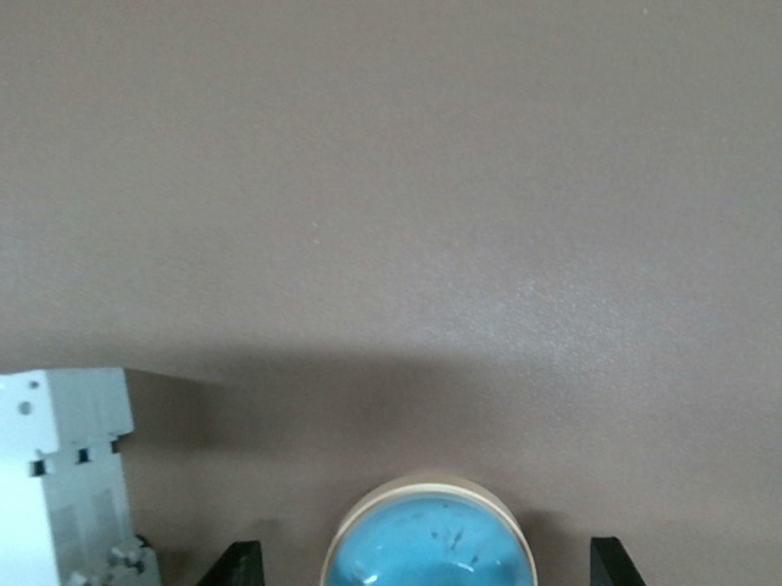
fingertips to the white breaker: 90 millimeters.
